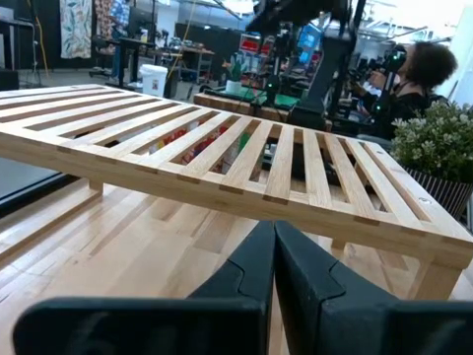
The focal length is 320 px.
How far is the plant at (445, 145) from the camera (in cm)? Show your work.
Physical span ≈ 12.9 cm
Edges: (443, 178), (448, 104)
Apparent span = √((448 − 443)² + (178 − 104)²) = 74 px
Depth = focal length × physical span / apparent span = 320 × 12.9 / 74 = 55.8 cm
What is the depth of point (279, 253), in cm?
8.6
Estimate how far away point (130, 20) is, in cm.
405.3
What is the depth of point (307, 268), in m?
0.070
